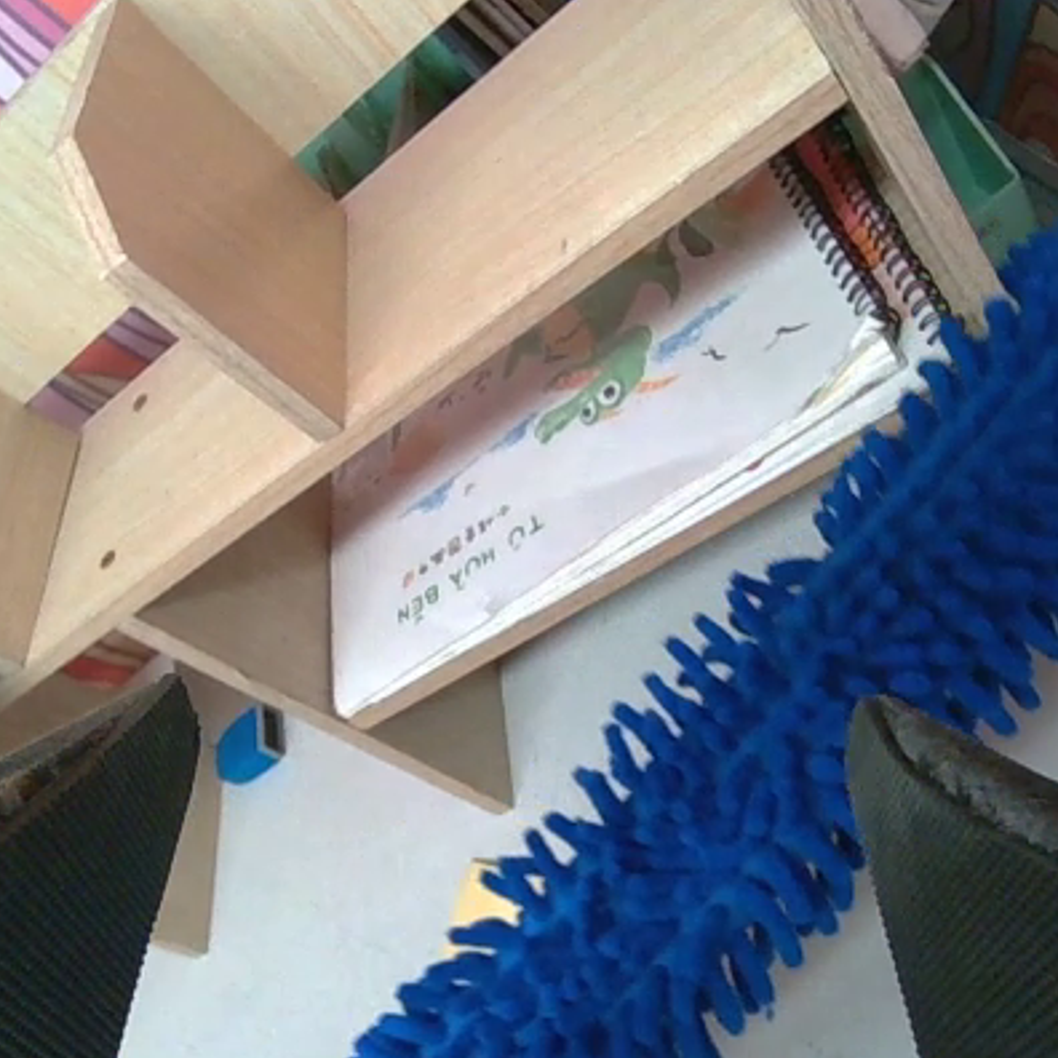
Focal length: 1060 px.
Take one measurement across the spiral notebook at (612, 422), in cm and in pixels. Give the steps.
Actual span ≈ 27.7 cm
Opposite edges: (335, 596), (858, 269)
Span in the image = √((858 - 335)² + (596 - 269)²) = 617 px
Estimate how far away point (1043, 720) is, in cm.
41.5
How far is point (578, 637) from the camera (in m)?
0.596
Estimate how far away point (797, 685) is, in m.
0.329
